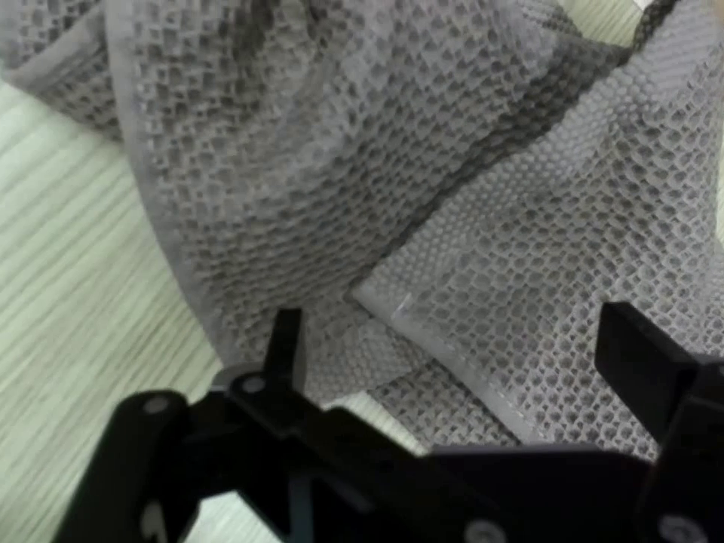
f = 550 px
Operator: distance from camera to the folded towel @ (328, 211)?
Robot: That's 15.4 centimetres.
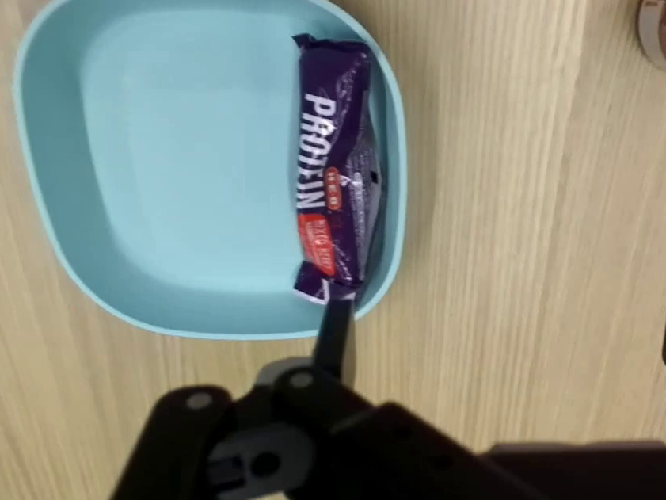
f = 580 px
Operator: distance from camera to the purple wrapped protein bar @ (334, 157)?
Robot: That's 28.1 centimetres.
